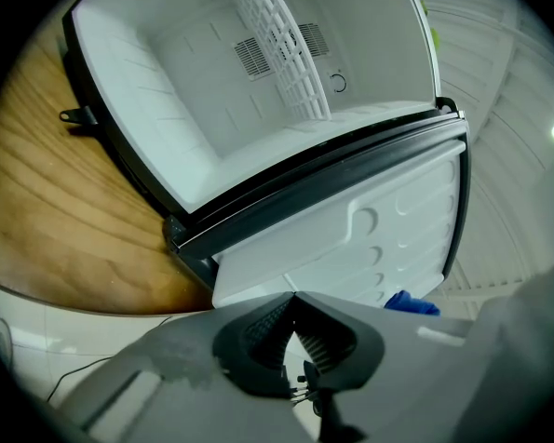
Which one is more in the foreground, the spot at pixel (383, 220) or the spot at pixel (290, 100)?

the spot at pixel (383, 220)

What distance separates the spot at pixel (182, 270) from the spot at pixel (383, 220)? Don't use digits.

twenty-six centimetres

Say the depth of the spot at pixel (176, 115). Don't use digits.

nineteen centimetres

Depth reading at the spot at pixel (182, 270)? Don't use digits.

sixteen centimetres

